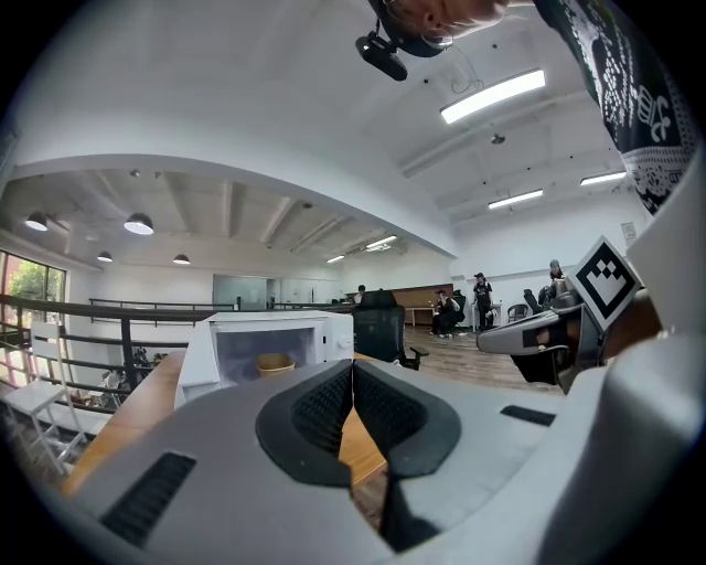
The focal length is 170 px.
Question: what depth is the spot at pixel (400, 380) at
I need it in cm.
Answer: 7.5 cm

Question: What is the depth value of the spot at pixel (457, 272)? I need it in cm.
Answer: 438.5 cm

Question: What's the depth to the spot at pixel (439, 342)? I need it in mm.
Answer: 3319 mm

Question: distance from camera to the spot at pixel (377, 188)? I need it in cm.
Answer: 228.2 cm

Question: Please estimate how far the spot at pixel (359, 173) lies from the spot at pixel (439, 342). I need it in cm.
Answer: 364.3 cm

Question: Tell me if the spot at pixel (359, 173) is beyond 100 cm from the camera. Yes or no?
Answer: yes

